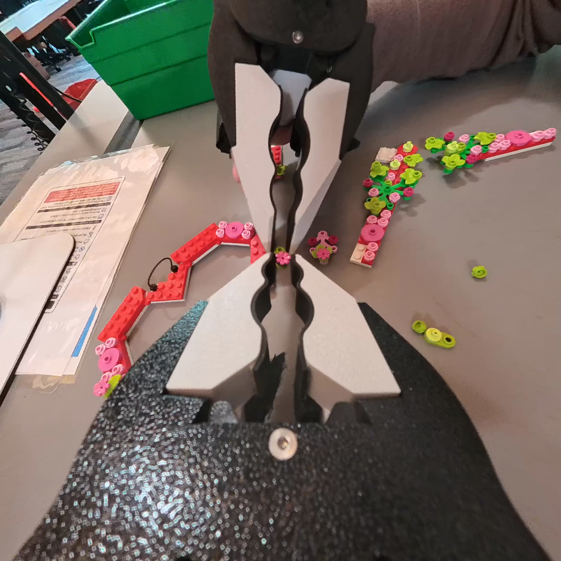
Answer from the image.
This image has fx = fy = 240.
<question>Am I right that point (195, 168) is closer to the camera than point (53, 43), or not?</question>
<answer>yes</answer>
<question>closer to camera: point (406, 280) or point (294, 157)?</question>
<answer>Point (406, 280) is nearer.</answer>
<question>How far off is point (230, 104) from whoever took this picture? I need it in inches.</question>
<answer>That's 5.0 inches.</answer>
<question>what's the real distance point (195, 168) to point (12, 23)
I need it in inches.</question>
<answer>It comes to 106.8 inches.</answer>
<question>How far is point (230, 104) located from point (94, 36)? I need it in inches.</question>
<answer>Roughly 12.3 inches in a straight line.</answer>
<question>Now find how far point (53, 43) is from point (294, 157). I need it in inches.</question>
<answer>I get 219.5 inches.</answer>
